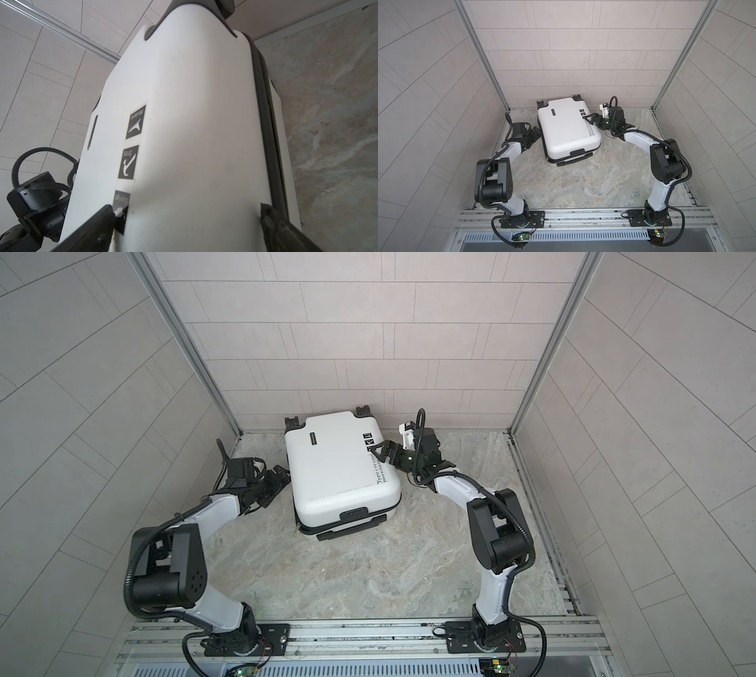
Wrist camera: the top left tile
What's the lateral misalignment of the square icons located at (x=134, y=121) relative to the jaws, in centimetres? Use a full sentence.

The horizontal offset in the image from the tool tip to the square icons located at (x=134, y=121) is 3.7 cm to the left.

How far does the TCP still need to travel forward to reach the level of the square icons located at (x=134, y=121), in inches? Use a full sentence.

The gripper's remaining advance to be level with the square icons located at (x=134, y=121) is 1.8 in.

